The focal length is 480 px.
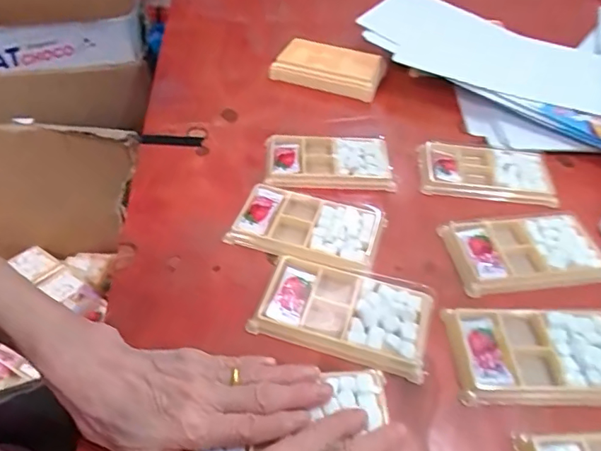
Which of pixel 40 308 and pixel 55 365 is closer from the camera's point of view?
pixel 55 365

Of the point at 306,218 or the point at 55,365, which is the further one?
the point at 306,218

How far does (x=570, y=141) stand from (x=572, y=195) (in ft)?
0.223

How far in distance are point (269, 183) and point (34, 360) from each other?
0.861 ft

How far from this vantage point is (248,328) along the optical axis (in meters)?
0.381

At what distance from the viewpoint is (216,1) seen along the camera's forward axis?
0.863 metres

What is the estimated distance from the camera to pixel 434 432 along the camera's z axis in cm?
33.4

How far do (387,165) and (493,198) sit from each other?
117 mm

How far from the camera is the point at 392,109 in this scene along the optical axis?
0.670 metres

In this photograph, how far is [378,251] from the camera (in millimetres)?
440

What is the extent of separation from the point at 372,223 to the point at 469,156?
0.171 meters

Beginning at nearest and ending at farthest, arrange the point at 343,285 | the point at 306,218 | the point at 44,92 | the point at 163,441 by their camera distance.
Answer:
the point at 163,441
the point at 343,285
the point at 306,218
the point at 44,92

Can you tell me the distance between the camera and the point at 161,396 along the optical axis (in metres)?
0.302

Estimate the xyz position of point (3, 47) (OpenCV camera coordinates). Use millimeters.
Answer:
(-821, -494, 1341)

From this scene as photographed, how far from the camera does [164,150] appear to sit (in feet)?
1.767

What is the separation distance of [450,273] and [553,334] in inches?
3.66

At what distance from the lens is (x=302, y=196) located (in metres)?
0.484

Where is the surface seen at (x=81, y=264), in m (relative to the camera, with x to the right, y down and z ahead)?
(-0.357, 0.063, 0.791)

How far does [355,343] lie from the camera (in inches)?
14.45

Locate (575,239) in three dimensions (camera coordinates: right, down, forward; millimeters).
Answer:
(262, 13, 461)

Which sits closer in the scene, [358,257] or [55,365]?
[55,365]

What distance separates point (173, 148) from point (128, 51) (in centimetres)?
102.8

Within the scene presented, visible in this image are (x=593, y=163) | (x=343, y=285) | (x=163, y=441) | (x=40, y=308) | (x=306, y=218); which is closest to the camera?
(x=163, y=441)
